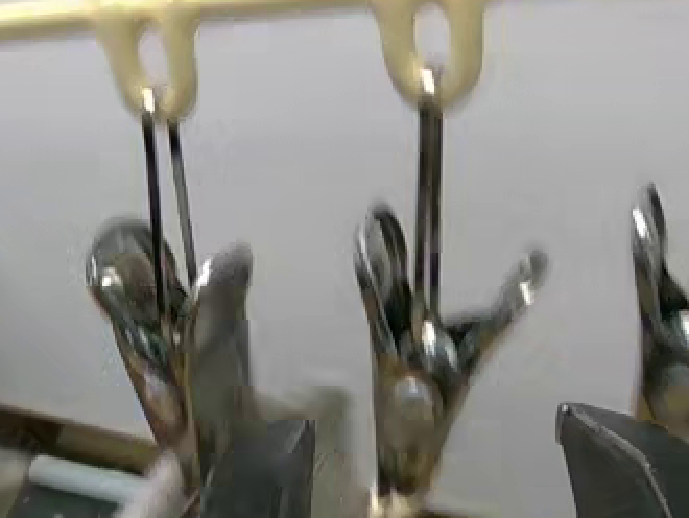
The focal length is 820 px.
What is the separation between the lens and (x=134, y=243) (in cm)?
15.3

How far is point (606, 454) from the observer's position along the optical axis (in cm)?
8.9

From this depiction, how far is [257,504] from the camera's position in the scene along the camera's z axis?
2.88 inches

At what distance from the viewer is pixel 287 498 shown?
0.074 m

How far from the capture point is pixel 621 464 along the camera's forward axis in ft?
0.274

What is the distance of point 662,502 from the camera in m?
0.073

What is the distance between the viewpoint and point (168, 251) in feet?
0.498
